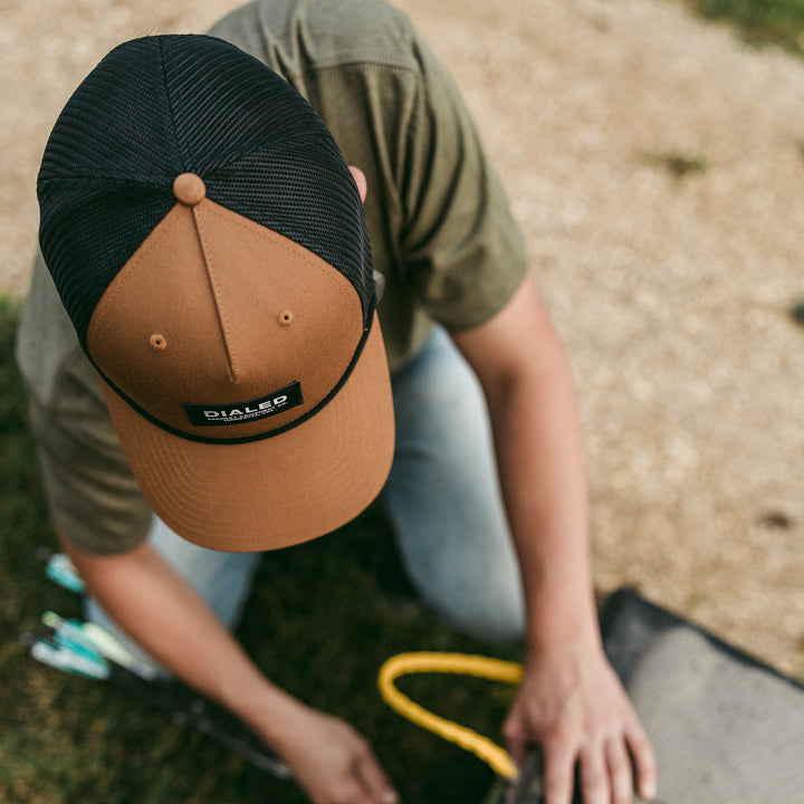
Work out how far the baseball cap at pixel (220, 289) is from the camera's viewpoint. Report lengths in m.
0.581
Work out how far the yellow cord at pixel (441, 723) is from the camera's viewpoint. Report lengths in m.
0.848
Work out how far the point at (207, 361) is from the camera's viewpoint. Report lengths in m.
0.593
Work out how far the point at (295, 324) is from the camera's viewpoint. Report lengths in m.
0.596
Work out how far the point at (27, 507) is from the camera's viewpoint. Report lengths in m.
1.108
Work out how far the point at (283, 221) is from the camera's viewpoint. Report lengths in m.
0.587
